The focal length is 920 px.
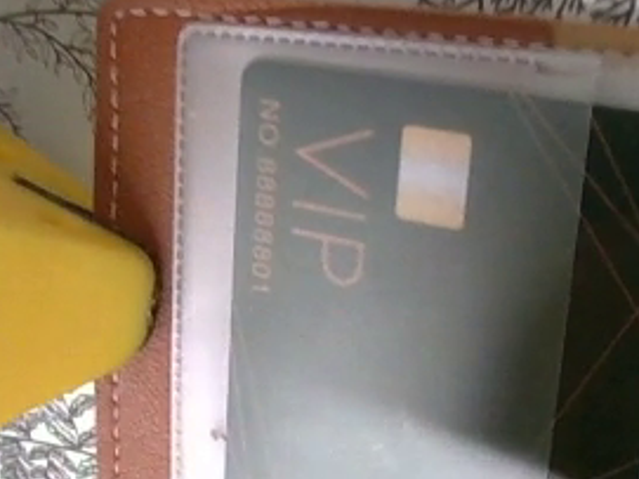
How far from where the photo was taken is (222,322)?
0.417 ft

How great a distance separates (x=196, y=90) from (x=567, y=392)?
60 mm

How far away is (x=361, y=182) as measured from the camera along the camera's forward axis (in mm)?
111

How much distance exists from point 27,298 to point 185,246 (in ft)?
0.076

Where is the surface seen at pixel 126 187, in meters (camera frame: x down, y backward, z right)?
(-0.007, -0.132, -0.027)

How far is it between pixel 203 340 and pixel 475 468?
42mm

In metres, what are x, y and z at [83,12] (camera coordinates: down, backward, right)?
(-0.036, -0.149, -0.037)

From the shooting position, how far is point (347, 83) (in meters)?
0.110

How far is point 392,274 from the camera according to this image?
0.111 meters

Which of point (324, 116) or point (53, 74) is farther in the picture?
point (53, 74)

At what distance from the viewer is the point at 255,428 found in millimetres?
128

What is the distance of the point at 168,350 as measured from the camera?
0.134 metres

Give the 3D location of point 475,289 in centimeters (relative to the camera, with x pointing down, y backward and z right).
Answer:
(0.6, -10.6, 1.8)

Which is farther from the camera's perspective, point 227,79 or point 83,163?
point 83,163

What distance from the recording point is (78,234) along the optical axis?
0.118 meters

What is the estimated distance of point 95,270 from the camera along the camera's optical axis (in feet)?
0.393

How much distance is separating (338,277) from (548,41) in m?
0.039

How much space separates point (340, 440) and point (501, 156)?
0.143 ft

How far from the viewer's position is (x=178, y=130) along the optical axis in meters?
0.125

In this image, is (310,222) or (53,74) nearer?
(310,222)

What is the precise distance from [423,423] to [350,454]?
12 mm
